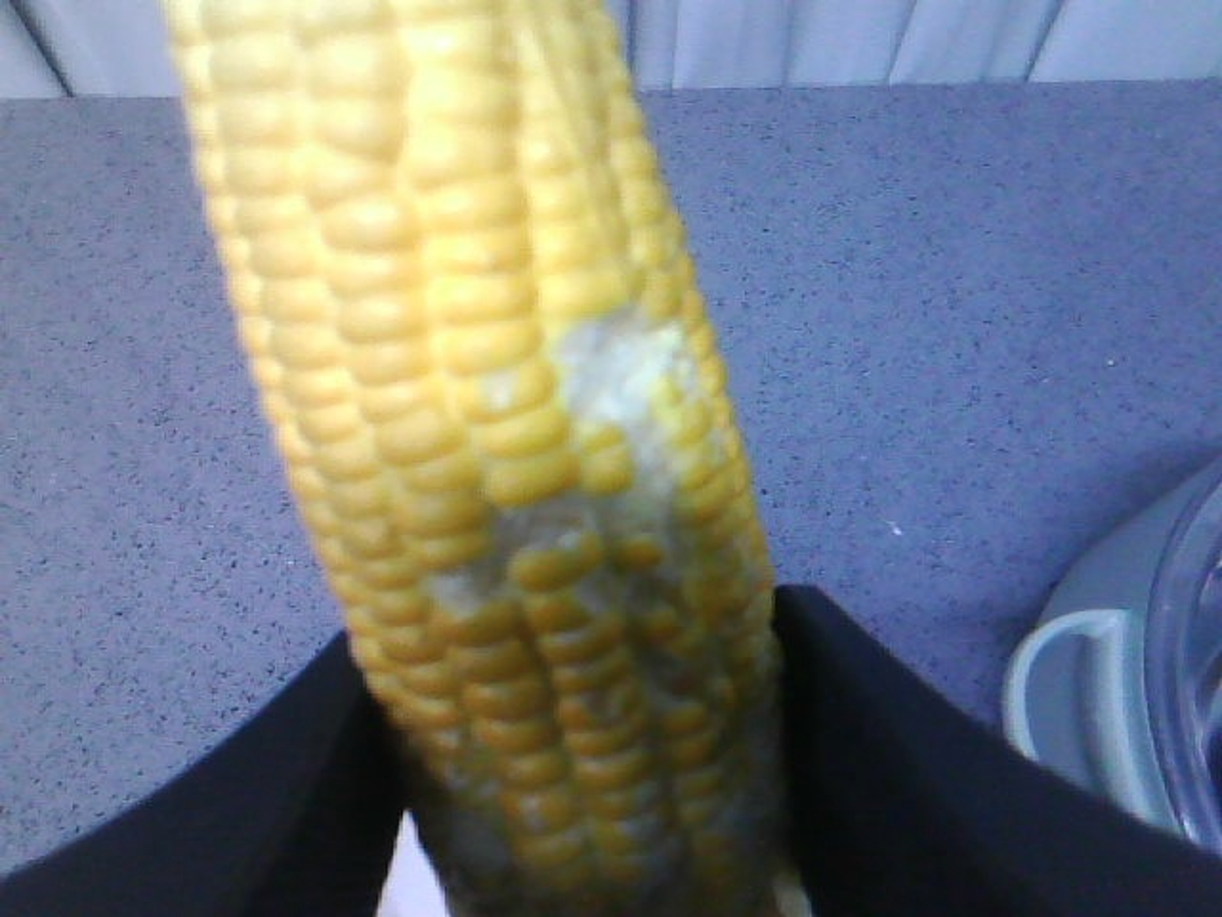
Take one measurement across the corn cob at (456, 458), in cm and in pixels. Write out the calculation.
True span: about 4.2 cm
Opposite edges: (300, 505), (725, 379)
Span in pixels = sqrt((725 - 300)^2 + (505 - 379)^2) = 443 px
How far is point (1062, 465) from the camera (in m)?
0.462
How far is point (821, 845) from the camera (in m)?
0.099
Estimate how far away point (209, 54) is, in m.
0.076
